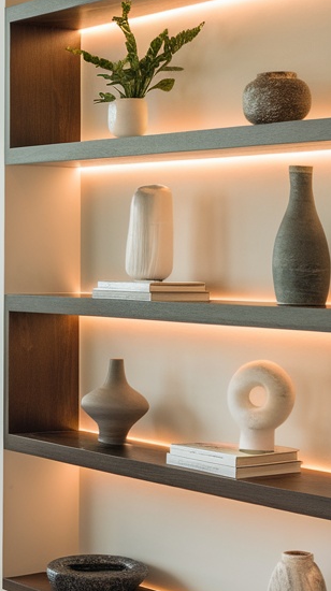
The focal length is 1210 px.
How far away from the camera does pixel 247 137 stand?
3103 mm

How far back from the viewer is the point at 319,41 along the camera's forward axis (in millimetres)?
3264

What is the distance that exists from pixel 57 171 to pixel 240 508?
1307 mm

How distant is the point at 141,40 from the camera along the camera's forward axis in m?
3.85

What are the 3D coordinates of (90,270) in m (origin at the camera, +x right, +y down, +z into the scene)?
(-0.25, -0.09, 4.08)

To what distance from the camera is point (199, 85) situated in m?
3.63

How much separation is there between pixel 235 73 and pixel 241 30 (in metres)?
0.12

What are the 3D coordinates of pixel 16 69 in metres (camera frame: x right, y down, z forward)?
(-0.49, -0.75, 3.95)

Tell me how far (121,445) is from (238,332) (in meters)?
0.52

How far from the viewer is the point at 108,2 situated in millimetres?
3643

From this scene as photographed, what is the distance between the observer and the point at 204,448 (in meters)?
3.26

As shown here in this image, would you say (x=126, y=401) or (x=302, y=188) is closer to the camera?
(x=302, y=188)

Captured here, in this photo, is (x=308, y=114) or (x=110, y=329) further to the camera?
(x=110, y=329)

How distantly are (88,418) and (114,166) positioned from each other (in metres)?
0.86

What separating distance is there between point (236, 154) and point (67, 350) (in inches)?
39.3

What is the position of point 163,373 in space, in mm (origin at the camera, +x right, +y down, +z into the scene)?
(-6, 242, 3776)

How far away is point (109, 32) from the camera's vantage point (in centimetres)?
396

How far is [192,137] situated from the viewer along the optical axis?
329cm

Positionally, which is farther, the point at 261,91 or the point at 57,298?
the point at 57,298

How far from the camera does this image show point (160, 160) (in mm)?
3745

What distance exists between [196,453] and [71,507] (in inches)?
39.0
